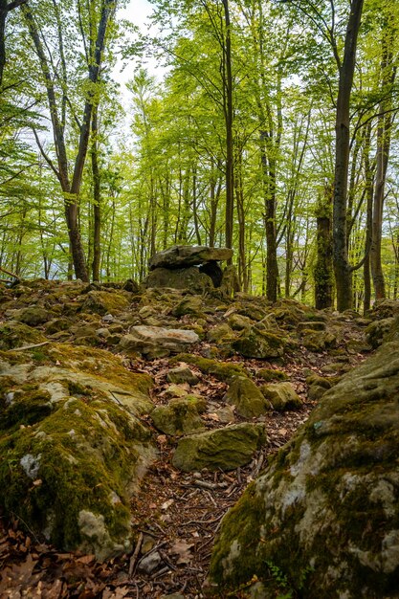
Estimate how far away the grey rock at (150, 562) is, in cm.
194.1
